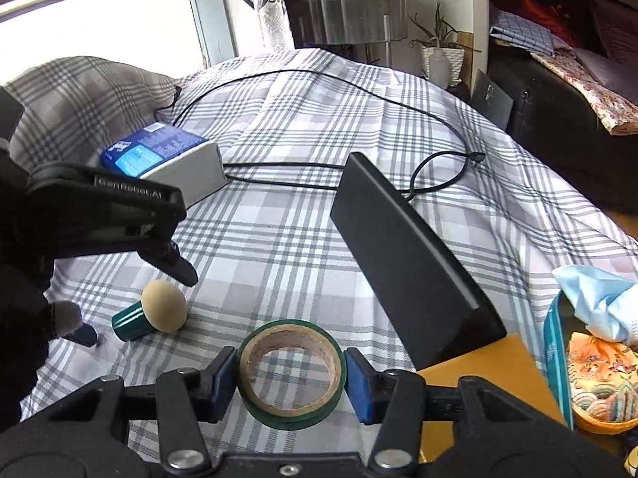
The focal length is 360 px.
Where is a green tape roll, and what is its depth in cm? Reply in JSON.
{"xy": [291, 375], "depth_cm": 21.2}
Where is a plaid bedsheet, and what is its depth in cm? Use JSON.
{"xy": [297, 249], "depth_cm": 28.8}
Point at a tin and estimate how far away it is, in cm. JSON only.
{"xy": [555, 343], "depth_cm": 19.0}
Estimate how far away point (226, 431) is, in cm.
19.2
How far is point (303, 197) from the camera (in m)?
0.337
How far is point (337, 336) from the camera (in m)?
0.227
